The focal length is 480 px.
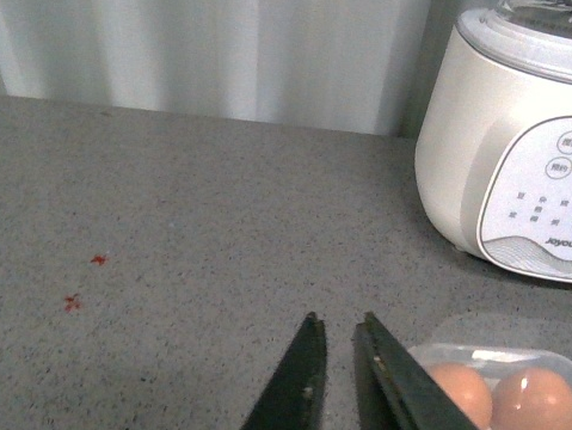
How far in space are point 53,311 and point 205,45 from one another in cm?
36.2

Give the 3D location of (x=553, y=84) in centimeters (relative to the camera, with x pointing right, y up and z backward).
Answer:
(16.9, 8.3, -29.9)

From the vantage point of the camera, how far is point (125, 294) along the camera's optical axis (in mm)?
342

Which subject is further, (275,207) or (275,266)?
(275,207)

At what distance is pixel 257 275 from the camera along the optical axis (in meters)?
0.370

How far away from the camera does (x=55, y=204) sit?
432mm

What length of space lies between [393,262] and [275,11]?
318 mm

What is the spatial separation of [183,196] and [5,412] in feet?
0.803

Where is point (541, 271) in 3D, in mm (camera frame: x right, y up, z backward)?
(196, -44, -360)

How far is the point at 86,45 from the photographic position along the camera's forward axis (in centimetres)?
57.5

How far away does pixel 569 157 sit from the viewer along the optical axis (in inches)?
12.14

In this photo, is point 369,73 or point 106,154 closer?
point 106,154

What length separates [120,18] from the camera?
1.818 ft

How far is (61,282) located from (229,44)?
13.36 inches

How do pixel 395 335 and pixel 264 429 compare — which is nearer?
pixel 264 429

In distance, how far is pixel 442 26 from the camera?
1.744 ft

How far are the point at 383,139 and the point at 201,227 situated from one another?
29.7 centimetres

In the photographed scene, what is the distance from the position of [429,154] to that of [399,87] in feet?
0.625

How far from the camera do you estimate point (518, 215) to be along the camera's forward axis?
33.7 centimetres

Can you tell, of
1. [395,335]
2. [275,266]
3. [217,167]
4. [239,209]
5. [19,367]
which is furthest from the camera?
[217,167]

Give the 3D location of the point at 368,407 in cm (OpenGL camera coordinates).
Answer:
(1.5, -3.4, -8.3)

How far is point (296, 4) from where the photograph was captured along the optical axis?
0.533 m

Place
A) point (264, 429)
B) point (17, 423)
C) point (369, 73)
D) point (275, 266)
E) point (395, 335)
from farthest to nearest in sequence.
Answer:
1. point (369, 73)
2. point (275, 266)
3. point (395, 335)
4. point (17, 423)
5. point (264, 429)
